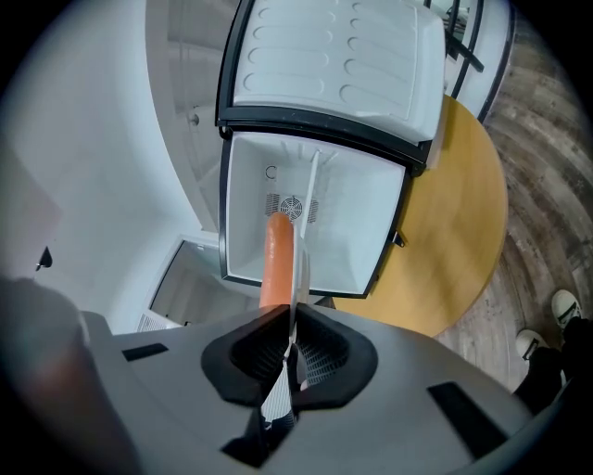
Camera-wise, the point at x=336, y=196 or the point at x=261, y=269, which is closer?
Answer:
The point at x=261, y=269.
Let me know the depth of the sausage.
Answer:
0.138 metres.
